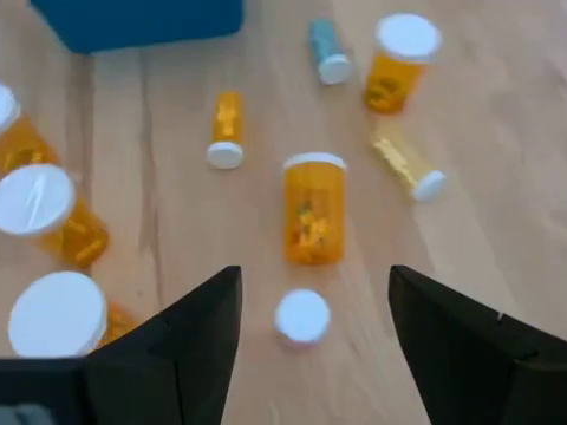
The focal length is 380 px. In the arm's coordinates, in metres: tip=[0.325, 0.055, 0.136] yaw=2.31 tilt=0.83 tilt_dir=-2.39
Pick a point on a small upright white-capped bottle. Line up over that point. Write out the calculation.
Small upright white-capped bottle: at (302, 318)
Going straight down, the gripper lands at: (302, 333)
Offset right in the picture ≈ 0.000 m
Offset up in the picture ≈ 0.008 m
Picture right, in the arm's axes = (cos(yaw), sin(yaw)) = (cos(2.31), sin(2.31)) = (-0.674, 0.739)
Picture up, in the arm's axes = (-sin(yaw), cos(yaw)) = (-0.739, -0.674)
Move = offset right × picture right + offset up × picture up = 0.000 × (-0.674, 0.739) + 0.008 × (-0.739, -0.674) = (-0.006, -0.005) m
Target = tip + move = (0.325, 0.055) + (-0.006, -0.005) = (0.319, 0.050) m
Length of the move = √((-0.006)² + (-0.005)²) = 0.008 m
Lined up before moving (within 0.02 m)? 0.008 < 0.02, so yes
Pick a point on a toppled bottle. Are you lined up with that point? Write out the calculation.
Toppled bottle: at (312, 207)
Going straight down, the gripper lands at: (302, 333)
Offset right in the picture ≈ 0.009 m
Offset up in the picture ≈ 0.086 m
Picture right, in the arm's axes = (cos(yaw), sin(yaw)) = (cos(2.31), sin(2.31)) = (-0.674, 0.739)
Picture up, in the arm's axes = (-sin(yaw), cos(yaw)) = (-0.739, -0.674)
Move = offset right × picture right + offset up × picture up = 0.009 × (-0.674, 0.739) + 0.086 × (-0.739, -0.674) = (-0.070, -0.051) m
Target = tip + move = (0.325, 0.055) + (-0.070, -0.051) = (0.255, 0.004) m
Length of the move = √((-0.070)² + (-0.051)²) = 0.087 m
Lined up (within 0.02 m)? 0.087 ≥ 0.02, so no
